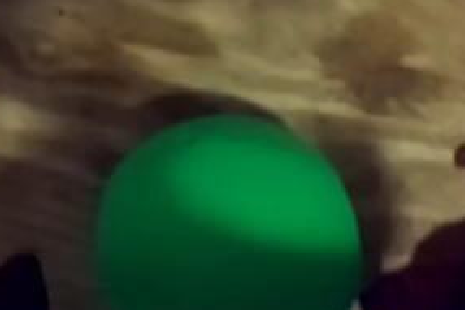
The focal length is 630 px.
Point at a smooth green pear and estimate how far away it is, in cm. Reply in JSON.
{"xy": [228, 244], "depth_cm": 13.3}
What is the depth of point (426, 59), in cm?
18.5
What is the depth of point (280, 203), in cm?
13.5
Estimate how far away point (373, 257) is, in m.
0.197
